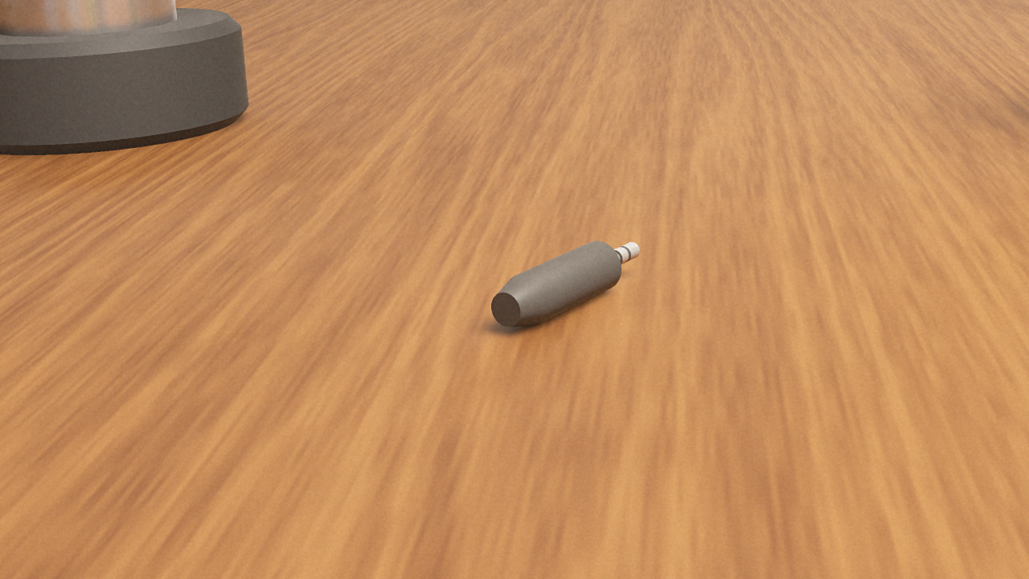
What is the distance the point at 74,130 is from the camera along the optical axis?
0.504 metres

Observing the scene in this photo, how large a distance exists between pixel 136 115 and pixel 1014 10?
420mm

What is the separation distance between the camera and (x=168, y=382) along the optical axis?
11.45 inches

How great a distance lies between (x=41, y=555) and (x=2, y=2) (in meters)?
0.343

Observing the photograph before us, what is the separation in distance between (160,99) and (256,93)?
10.1 centimetres

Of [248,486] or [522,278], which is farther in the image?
[522,278]

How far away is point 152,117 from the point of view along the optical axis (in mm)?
511

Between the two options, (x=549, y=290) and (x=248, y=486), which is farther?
(x=549, y=290)

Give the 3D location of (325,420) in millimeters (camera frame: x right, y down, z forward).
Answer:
(-31, 22, 268)

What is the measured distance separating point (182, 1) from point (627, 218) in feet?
2.102

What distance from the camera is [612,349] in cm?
29.7

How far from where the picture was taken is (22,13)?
1.701 feet

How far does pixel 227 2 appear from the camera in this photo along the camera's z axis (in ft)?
3.125

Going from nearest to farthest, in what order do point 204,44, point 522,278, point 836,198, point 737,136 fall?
point 522,278
point 836,198
point 737,136
point 204,44

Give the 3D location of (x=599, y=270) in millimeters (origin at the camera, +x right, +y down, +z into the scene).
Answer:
(17, -4, 323)

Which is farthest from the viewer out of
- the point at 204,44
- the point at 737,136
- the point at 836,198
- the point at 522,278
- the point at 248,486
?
the point at 204,44

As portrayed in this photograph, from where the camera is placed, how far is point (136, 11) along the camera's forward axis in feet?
1.719

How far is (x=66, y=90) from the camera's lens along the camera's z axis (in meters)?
0.501

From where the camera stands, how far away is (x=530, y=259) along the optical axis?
360 mm

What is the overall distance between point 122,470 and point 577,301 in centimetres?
10.3

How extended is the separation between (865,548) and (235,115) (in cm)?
36.8

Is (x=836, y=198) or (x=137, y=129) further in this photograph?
(x=137, y=129)

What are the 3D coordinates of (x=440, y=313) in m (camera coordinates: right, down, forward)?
(-0.015, 0.005, 0.324)
